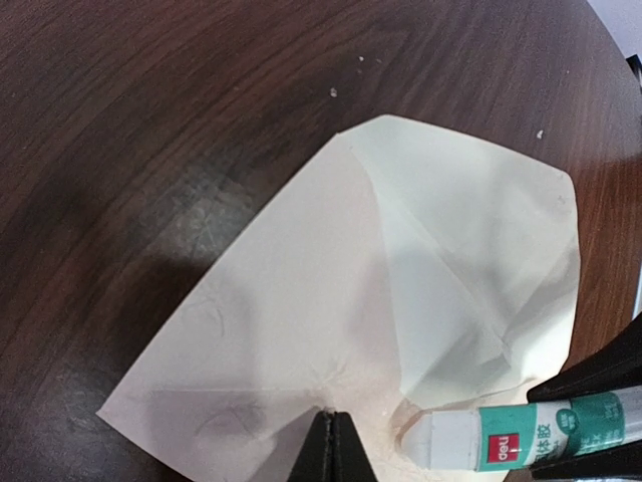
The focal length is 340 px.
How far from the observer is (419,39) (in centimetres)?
12.7

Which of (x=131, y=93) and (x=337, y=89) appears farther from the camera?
(x=337, y=89)

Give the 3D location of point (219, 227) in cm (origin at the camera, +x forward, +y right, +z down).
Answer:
(9.1, -3.1, -0.7)

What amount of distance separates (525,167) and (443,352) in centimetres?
9.8

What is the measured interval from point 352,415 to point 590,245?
17.7cm

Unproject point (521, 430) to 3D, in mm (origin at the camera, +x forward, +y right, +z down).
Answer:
(84, 60, 56)

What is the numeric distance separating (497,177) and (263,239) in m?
0.10

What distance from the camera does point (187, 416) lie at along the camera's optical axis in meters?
0.08

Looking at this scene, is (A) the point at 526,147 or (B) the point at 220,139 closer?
(B) the point at 220,139

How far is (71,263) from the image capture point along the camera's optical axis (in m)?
0.07

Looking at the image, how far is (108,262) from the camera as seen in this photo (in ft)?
0.26

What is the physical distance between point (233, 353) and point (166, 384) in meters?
0.02

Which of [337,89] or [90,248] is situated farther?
[337,89]

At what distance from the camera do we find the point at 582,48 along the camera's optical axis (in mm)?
213

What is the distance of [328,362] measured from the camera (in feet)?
0.32

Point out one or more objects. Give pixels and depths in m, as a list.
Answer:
- glue stick [502,441]: 0.084 m
- envelope [301,331]: 0.096 m

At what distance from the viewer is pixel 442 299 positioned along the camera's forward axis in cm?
11.6

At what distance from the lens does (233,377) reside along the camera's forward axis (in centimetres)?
8.8
